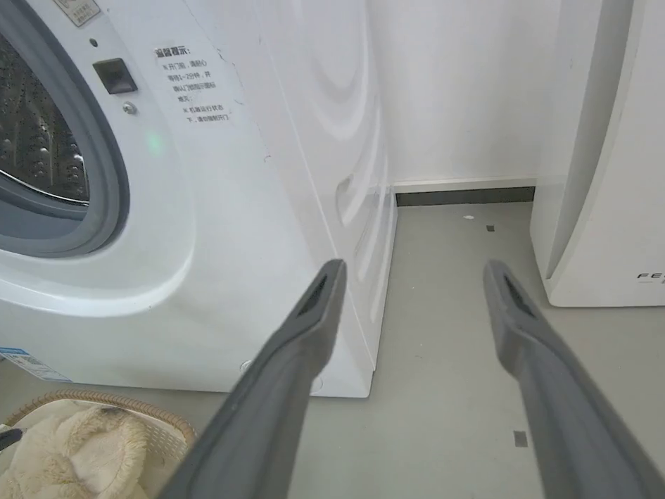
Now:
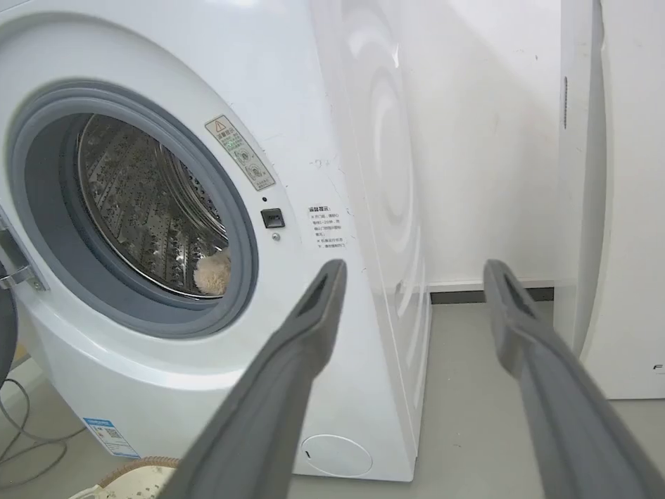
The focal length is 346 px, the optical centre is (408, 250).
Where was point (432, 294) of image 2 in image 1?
[398, 195]
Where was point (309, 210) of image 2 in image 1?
[157, 54]
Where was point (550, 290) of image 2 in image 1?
[530, 189]
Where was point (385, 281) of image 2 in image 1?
[315, 177]
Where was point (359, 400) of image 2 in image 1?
hidden
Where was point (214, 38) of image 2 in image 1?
out of view
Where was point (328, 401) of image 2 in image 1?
[259, 326]
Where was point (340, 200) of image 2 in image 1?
[204, 35]
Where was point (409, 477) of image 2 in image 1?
[365, 393]
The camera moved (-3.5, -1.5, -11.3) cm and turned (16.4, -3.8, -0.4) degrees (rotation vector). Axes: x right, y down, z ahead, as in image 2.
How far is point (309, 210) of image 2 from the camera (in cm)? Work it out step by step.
Match in image 1: (157, 54)
Lens distortion: too large to triangulate
Depth ≈ 34.8 cm
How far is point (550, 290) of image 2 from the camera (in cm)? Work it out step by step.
Match in image 1: (530, 189)
Lens distortion: small
Corrected for the turn = (530, 189) rotated by (-16.4, 3.8, 0.4) degrees = (555, 290)
Shift in x = 555 - 550 = 5 px, too small to triangulate
Depth ≈ 92.0 cm
